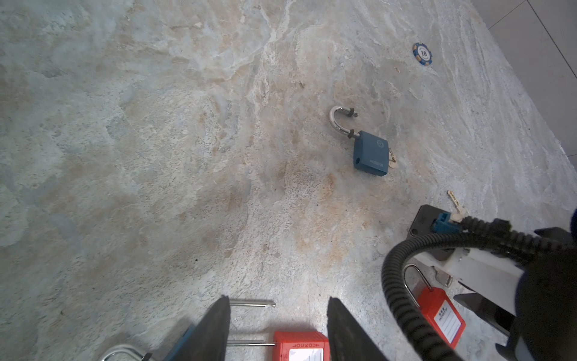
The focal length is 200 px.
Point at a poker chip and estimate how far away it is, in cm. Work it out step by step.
Position in the image: (421, 51)
Edges: (415, 44), (429, 64)
Size in the image = √((429 - 415)² + (64 - 44)²) = 24 px
Real size ≈ 4.1 cm
Depth = focal length × real size / size in the image = 200 × 4.1 / 24 = 34.2 cm
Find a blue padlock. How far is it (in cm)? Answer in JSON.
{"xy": [373, 157], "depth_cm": 23.8}
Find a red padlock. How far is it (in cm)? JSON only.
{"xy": [433, 302], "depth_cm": 21.8}
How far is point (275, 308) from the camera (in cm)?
18.4
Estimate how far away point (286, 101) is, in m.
0.237
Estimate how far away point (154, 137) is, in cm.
18.4
